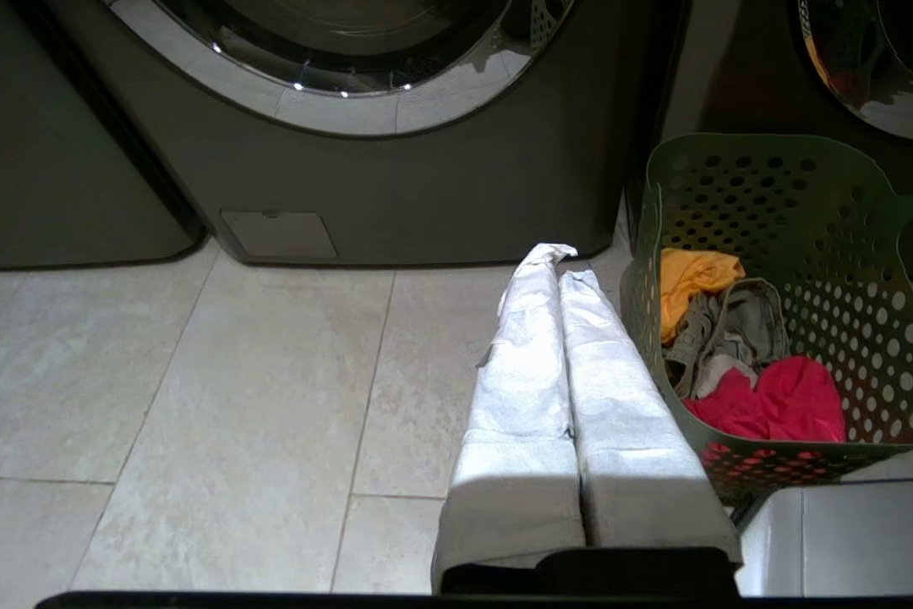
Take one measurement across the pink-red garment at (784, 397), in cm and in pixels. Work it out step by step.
True size ≈ 15.3 cm
Endpoints: (707, 395), (839, 399)
Size in pixels = √((839 - 707)² + (399 - 395)²) = 132 px
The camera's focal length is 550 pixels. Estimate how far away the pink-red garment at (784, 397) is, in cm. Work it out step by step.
Distance from the camera = focal length · true size / size in pixels = 550 · 15.3 / 132 = 63.8 cm
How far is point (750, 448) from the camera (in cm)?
49.4
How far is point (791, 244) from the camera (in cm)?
77.2
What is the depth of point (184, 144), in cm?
74.3
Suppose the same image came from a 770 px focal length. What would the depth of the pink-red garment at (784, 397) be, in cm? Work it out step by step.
Distance from the camera = focal length · true size / size in pixels = 770 · 15.3 / 132 = 89.2 cm
